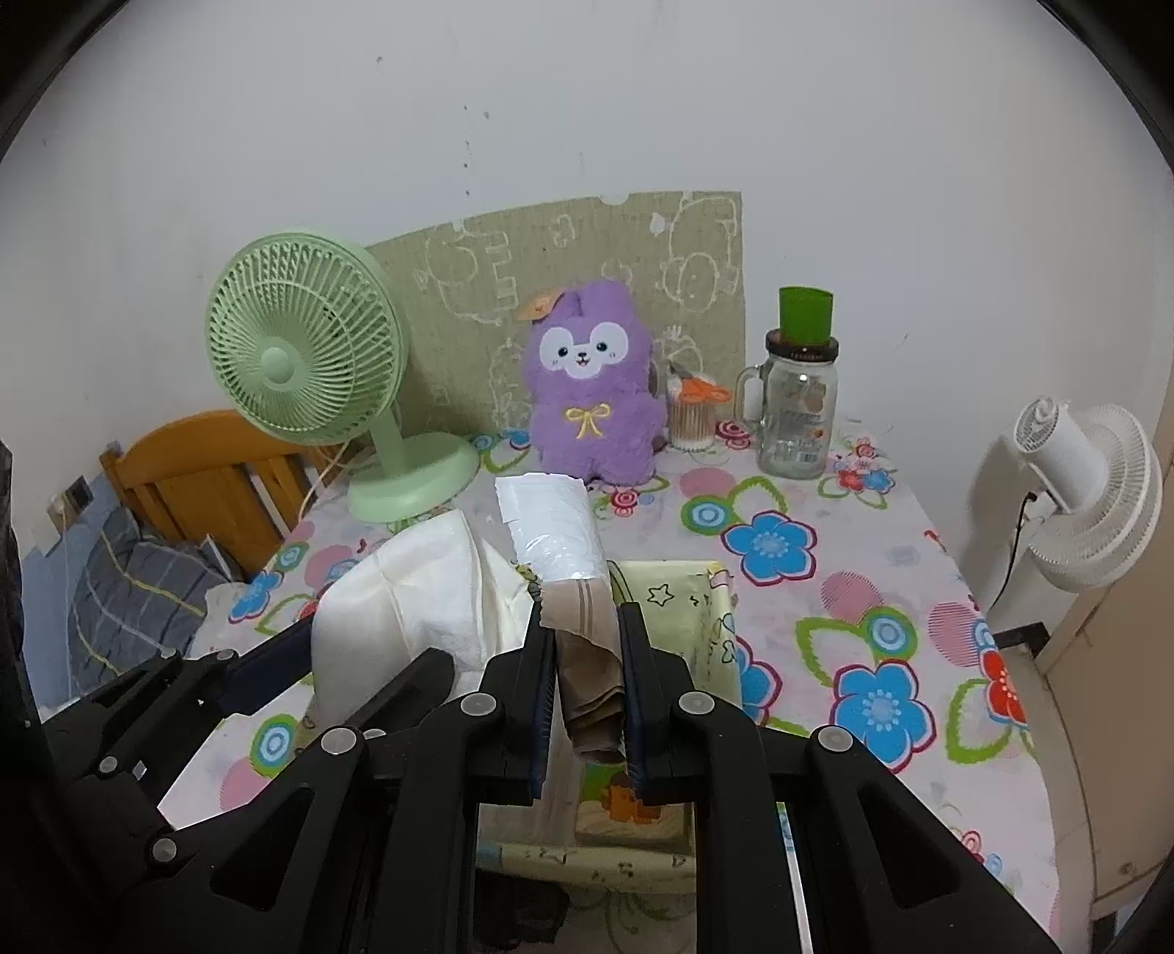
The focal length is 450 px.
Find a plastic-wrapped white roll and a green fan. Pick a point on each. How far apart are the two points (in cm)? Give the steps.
Plastic-wrapped white roll: at (548, 514), depth ≈ 13.5 cm
Green fan: at (307, 336), depth ≈ 30.5 cm
Offset across the image ≈ 25.9 cm
Depth offset = 30.5 - 13.5 = 17.0 cm
Distance = √(offset across the image² + depth offset²) = √(25.9² + 17.0²) = 31.0 cm
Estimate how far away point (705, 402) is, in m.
0.467
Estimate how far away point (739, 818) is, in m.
0.049
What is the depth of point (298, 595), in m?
0.389
